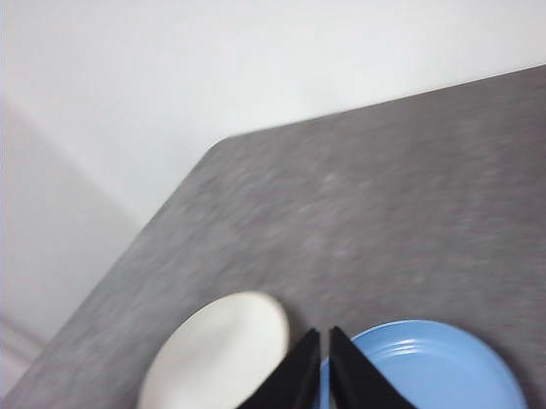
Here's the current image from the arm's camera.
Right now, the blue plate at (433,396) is 30.4 centimetres from the gripper tips.
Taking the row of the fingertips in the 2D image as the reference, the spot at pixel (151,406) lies below it.
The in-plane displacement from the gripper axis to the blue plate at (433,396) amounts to 9.6 centimetres to the right and 20.0 centimetres down.
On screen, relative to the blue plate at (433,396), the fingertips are higher.
